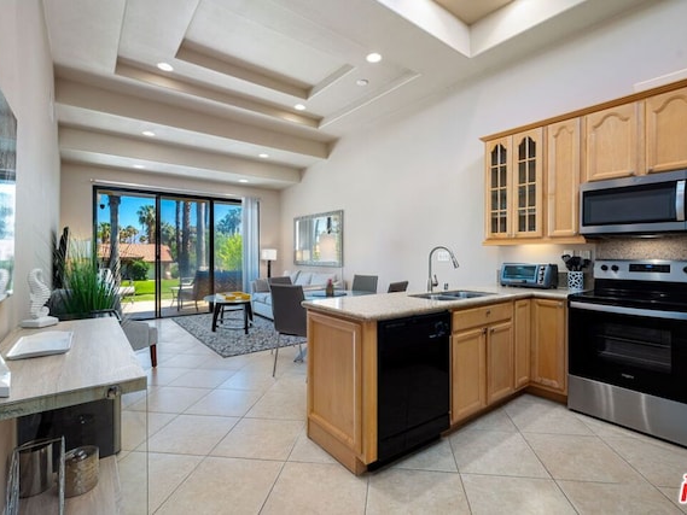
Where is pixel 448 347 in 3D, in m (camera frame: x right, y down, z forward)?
(0.67, 0.57, 2.20)

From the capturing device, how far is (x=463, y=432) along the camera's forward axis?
7.75 ft

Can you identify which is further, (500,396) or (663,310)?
(500,396)

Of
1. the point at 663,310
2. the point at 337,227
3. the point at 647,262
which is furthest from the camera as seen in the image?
the point at 337,227

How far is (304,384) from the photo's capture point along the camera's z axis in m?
3.25

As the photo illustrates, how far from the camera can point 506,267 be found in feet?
11.0

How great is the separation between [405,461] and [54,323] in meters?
2.17

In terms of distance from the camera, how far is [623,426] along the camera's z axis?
2.34 metres

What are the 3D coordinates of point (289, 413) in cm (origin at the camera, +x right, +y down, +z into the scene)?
(-41, 118, 267)

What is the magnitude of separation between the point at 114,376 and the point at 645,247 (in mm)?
3449

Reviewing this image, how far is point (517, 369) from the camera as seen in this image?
9.06ft

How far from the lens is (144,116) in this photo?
4609mm

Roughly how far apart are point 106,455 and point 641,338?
3428 mm

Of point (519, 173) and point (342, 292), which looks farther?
point (342, 292)

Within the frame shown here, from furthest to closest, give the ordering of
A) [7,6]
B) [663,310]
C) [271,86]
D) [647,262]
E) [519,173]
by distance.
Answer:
[271,86]
[519,173]
[647,262]
[663,310]
[7,6]

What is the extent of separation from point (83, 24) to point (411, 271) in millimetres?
4140

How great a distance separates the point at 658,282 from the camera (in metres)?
2.49

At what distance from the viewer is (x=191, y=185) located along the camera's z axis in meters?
6.91

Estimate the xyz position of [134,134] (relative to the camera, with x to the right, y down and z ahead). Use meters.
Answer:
(-3.07, -1.81, 5.24)

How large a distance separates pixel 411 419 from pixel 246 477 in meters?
0.96

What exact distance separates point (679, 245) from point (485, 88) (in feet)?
7.67

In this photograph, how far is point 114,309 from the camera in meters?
2.87
